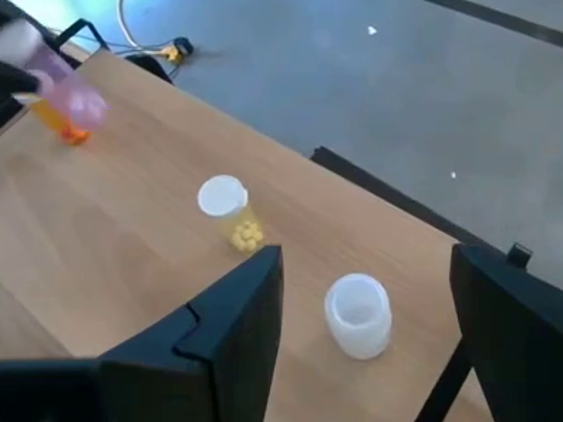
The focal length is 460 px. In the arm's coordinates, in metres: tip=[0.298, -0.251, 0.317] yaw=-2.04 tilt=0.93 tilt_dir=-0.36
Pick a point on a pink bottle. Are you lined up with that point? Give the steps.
Pink bottle: at (73, 95)
Spot straight below the gripper: (393, 385)
Offset right in the picture ≈ -0.171 m
Offset up in the picture ≈ 0.140 m
Picture right, in the arm's axes = (cos(yaw), sin(yaw)) = (cos(-2.04), sin(-2.04)) = (-0.452, -0.892)
Picture up, in the arm's axes = (-sin(yaw), cos(yaw)) = (0.892, -0.452)
Move = offset right × picture right + offset up × picture up = -0.171 × (-0.452, -0.892) + 0.140 × (0.892, -0.452) = (0.202, 0.089) m
Goal = tip + move = (0.298, -0.251) + (0.202, 0.089) = (0.500, -0.162) m
Distance to move = √(0.202² + 0.089²) = 0.221 m
Lined up (within 0.02 m)? 0.221 ≥ 0.02, so no
